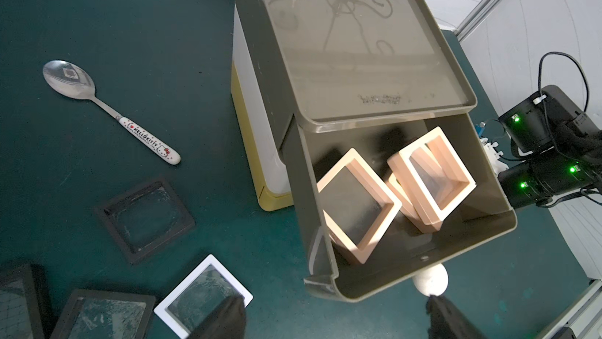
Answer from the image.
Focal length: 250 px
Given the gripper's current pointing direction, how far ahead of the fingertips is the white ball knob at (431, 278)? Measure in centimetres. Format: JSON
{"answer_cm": 7.6}
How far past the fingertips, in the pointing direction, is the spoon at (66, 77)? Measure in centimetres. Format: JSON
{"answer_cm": 24.1}
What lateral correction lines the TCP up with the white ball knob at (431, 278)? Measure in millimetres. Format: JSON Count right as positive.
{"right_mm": 75}
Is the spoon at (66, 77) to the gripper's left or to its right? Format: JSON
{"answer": "left"}
